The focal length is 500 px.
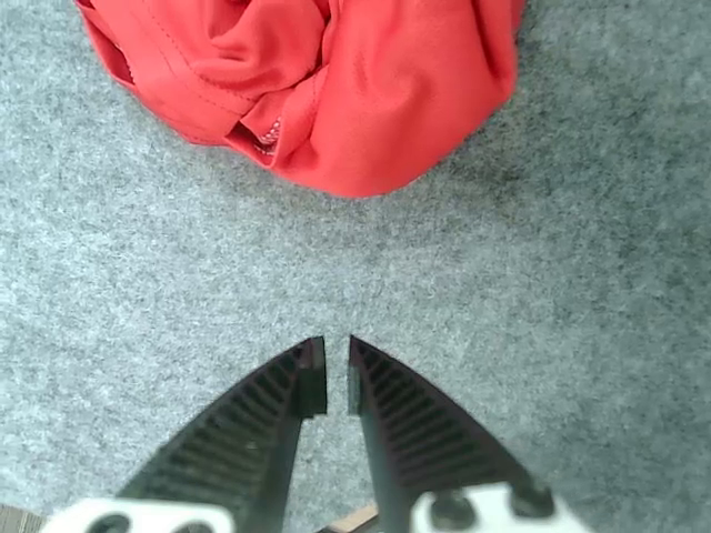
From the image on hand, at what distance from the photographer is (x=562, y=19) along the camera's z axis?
189mm

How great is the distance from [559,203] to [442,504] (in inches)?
6.35

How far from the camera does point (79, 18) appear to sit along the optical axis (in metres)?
0.195

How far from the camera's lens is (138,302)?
22.5 centimetres

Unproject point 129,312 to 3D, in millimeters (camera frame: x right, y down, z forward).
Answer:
(-101, 20, 227)

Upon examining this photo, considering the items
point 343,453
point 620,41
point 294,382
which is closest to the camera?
point 294,382

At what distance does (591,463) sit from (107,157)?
0.839 feet

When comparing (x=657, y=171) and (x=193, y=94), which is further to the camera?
(x=657, y=171)

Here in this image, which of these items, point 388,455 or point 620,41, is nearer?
point 388,455

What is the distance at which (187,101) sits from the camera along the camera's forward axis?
0.557 ft

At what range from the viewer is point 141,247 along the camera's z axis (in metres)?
0.218

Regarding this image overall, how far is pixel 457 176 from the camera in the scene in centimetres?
20.5

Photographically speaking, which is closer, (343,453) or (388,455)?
(388,455)

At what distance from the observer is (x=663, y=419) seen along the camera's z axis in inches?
9.05

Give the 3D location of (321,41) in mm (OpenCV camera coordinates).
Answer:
(-11, -74, 165)

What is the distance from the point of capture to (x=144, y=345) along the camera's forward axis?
9.09 inches

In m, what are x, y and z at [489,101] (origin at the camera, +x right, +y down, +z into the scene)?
(0.040, -0.050, 0.150)

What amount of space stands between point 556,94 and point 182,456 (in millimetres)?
182

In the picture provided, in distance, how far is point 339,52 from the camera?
151 millimetres

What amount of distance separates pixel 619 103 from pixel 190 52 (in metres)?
0.160

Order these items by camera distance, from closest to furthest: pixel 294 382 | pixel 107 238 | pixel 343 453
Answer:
pixel 294 382
pixel 107 238
pixel 343 453

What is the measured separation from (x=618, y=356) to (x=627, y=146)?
0.091 metres

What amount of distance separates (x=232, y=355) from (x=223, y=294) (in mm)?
29
